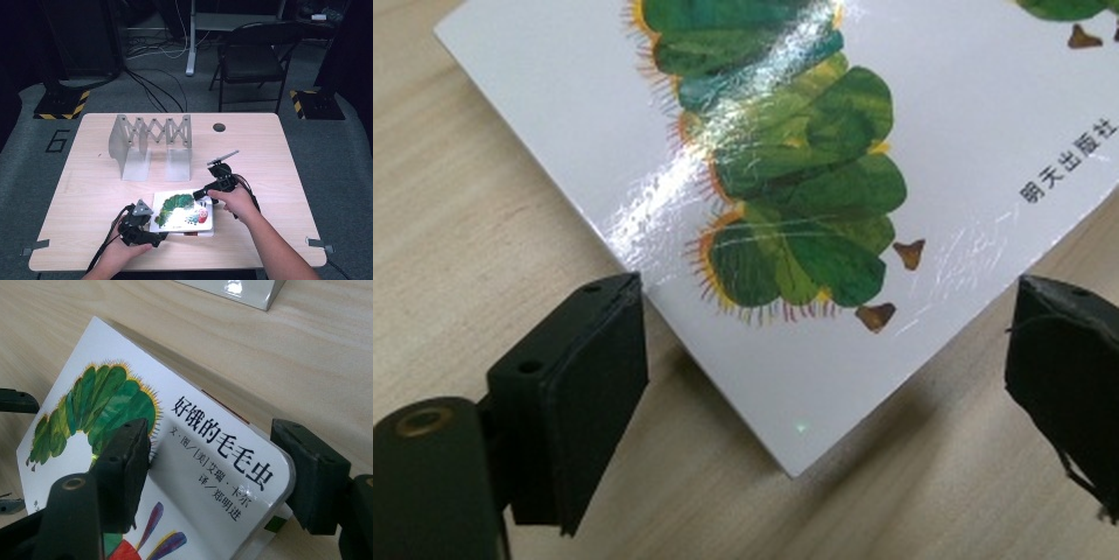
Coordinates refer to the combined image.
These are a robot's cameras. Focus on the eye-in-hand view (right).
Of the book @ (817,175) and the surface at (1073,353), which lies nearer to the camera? the surface at (1073,353)
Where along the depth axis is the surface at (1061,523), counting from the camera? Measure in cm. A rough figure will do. 11 cm
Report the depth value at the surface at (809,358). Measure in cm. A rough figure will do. 11 cm
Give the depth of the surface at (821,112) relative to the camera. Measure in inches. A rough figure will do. 5 in
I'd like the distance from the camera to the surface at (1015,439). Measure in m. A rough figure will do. 0.11 m
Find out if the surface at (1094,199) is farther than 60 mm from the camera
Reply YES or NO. YES
